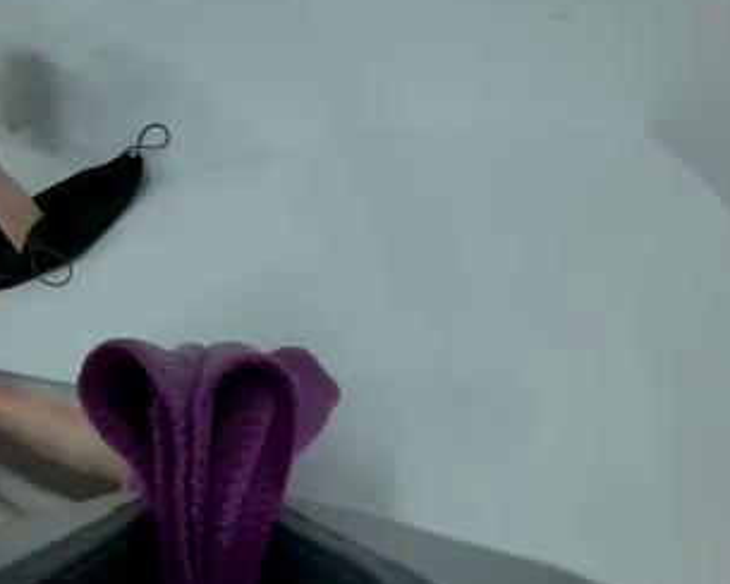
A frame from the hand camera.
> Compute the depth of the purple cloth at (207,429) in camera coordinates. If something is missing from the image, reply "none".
7.3 centimetres
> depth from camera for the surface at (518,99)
32.9 centimetres
